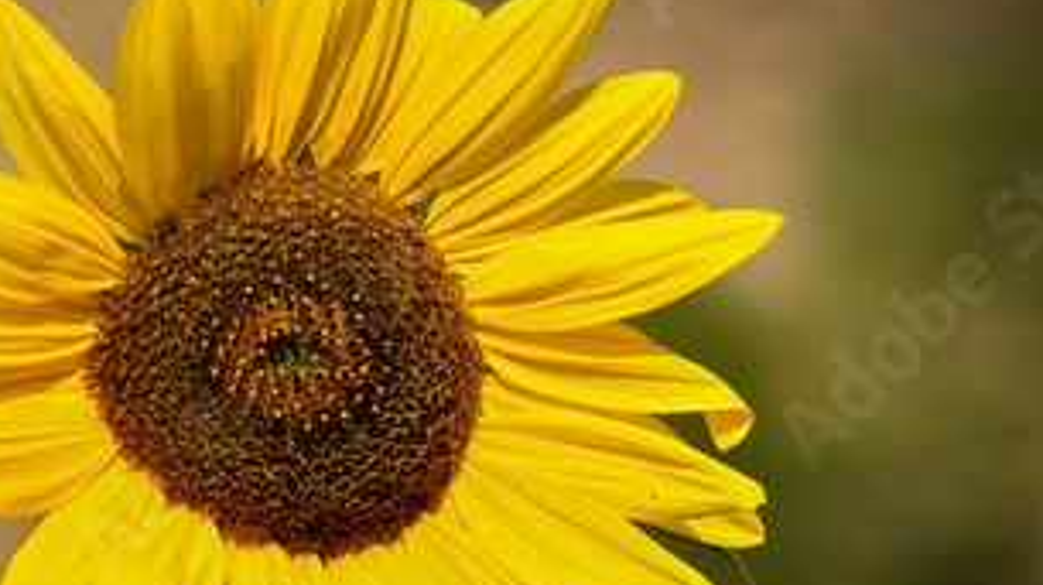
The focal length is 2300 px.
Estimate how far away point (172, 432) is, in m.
0.346
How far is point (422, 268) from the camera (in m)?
0.355
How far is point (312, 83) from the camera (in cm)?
33.9
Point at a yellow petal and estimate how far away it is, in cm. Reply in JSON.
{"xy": [189, 66], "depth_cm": 32.2}
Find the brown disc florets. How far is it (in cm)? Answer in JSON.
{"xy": [292, 360], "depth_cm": 35.6}
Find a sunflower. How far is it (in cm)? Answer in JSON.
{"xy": [295, 371], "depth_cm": 35.7}
